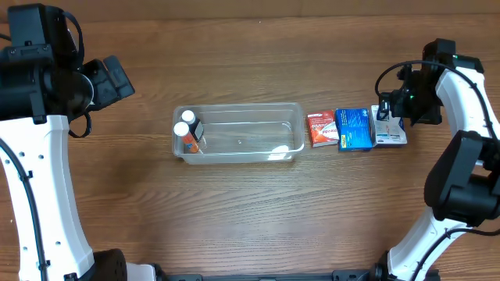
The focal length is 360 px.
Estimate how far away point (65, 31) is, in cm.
45.0
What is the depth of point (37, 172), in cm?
36.6
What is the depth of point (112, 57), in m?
0.565
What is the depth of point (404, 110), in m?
0.804
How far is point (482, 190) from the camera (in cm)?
50.4
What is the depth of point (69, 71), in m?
0.418
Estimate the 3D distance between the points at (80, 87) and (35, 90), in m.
0.117
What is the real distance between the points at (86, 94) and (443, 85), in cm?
58.0
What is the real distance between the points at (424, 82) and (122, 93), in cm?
55.2
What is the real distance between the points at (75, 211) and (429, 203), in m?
0.489
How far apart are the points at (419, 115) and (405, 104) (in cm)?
4.3
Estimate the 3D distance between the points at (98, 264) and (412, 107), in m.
0.676
